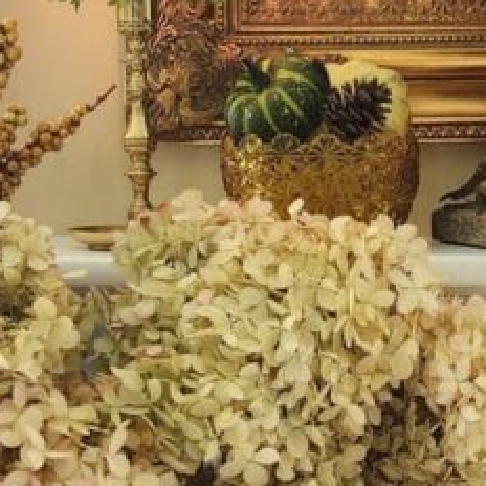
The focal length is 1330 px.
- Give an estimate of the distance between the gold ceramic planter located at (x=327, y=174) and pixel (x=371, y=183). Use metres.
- ~0.029 metres
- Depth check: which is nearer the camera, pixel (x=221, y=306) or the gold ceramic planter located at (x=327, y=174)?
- pixel (x=221, y=306)
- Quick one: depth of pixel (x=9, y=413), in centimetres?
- ~66.6 centimetres
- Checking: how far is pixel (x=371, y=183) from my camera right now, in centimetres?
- ~82.5 centimetres
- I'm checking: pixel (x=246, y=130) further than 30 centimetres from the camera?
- yes
